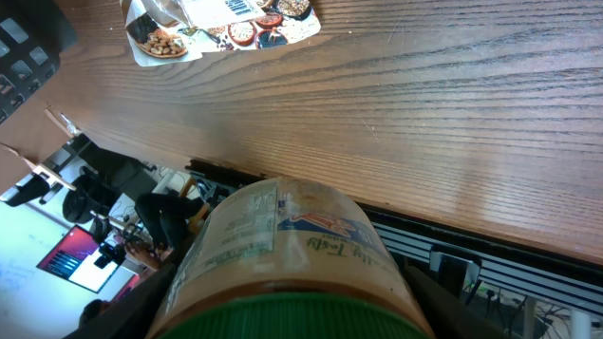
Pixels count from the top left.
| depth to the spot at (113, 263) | 129 in. |
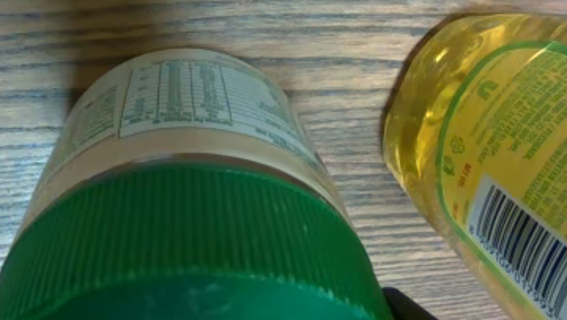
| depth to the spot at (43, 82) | 5 in. |
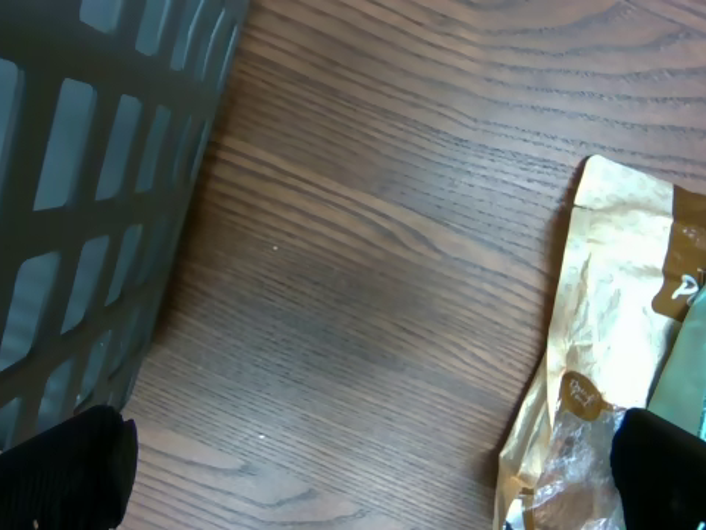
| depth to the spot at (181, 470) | 11 in. |
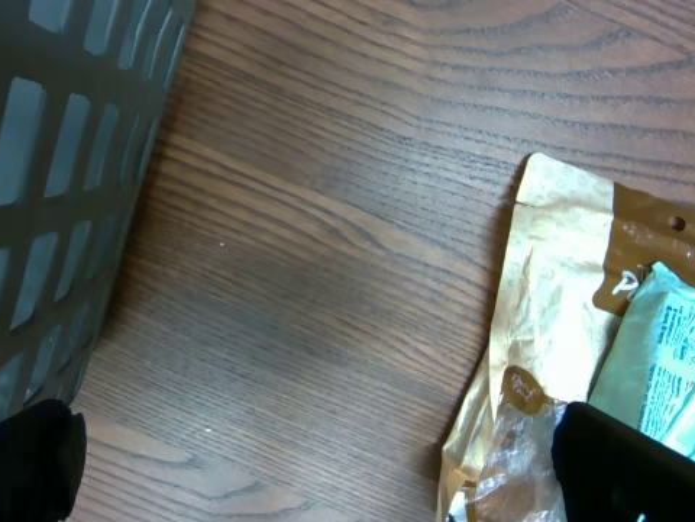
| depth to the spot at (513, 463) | 10 in. |
